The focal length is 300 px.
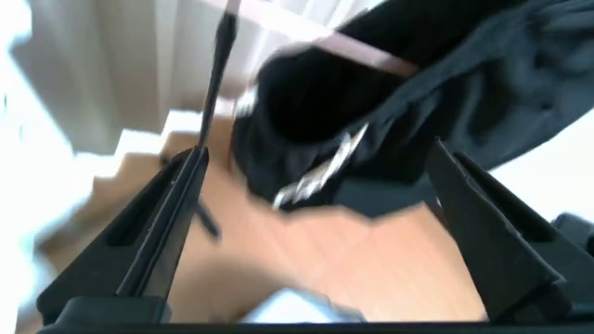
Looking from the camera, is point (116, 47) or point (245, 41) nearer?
point (116, 47)

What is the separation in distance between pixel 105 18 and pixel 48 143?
0.327 meters

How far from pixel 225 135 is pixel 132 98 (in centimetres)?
49.4

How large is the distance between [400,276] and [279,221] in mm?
618

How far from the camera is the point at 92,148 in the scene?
100.3 cm

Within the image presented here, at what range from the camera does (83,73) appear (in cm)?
73.8

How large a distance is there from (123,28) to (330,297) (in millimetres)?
1144

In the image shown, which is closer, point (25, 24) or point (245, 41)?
point (25, 24)

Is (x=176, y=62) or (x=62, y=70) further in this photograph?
(x=176, y=62)

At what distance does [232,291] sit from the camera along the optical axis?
3.612 feet

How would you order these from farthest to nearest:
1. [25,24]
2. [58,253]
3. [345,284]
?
[345,284] → [58,253] → [25,24]

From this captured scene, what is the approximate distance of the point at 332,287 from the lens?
124.9 cm

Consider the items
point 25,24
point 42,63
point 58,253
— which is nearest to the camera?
point 25,24

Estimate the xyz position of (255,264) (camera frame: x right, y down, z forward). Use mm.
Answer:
(-153, 384, 1181)

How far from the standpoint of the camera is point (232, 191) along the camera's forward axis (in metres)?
1.300

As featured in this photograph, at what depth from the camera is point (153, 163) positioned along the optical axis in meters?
1.212

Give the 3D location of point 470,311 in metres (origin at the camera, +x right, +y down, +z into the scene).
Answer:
(0.818, 0.679, 1.404)

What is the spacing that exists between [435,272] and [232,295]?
0.986 metres

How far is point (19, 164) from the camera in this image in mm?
501

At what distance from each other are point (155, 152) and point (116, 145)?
0.159 m

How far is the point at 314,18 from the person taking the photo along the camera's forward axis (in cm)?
118.6

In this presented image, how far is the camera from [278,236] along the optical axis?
4.193ft

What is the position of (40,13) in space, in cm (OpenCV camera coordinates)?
(-47.1, -28.3, 55.7)
